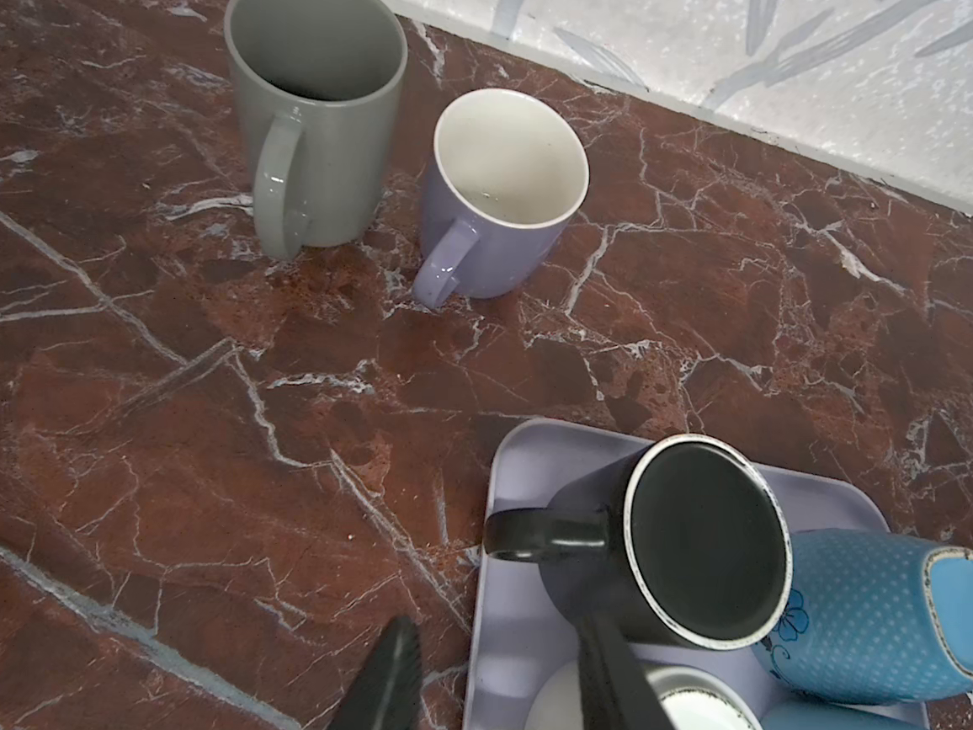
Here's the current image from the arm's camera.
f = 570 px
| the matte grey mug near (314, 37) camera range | 29.7 centimeters |
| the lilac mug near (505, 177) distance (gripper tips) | 30.2 centimeters |
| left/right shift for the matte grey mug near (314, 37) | 9.3 centimeters to the left |
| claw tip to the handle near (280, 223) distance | 21.2 centimeters |
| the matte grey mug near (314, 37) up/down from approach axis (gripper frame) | 8.1 centimeters up |
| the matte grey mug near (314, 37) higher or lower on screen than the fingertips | higher |
